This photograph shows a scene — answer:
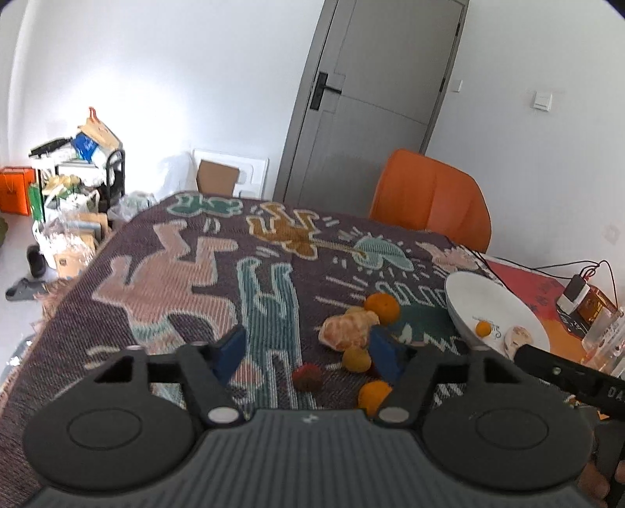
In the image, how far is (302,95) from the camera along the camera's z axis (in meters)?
1.459

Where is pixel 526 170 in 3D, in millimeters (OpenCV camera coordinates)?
(915, -381, 929)

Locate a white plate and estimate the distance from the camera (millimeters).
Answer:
(481, 297), 418 millimeters

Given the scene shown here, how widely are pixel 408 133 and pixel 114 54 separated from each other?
6.339ft

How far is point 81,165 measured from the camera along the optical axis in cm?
127.0

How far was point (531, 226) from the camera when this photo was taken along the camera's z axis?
2.970 ft

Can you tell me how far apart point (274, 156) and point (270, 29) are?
789 millimetres

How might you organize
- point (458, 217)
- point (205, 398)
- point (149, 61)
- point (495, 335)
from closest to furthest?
point (205, 398)
point (495, 335)
point (458, 217)
point (149, 61)

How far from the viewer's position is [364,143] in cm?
166.1

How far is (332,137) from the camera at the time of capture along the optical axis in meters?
1.624

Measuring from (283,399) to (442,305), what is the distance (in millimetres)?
286

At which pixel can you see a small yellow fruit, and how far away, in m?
[356, 358], 0.257 m

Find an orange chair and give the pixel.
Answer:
(430, 195)

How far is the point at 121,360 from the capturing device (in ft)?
0.255

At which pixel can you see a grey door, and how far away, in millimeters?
(371, 98), 1511 millimeters

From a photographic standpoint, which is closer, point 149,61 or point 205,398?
point 205,398

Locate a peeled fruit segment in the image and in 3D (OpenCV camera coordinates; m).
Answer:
(518,340), at (0.305, 0.116, 0.333)

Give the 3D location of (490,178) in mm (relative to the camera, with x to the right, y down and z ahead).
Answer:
(864, -396, 1155)

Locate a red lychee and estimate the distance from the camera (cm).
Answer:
(307,377), 22.9 cm

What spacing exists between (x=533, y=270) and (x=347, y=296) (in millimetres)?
740

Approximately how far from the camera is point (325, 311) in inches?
12.93

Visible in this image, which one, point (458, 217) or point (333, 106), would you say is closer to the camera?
point (458, 217)

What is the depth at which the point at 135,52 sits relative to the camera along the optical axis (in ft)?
3.752
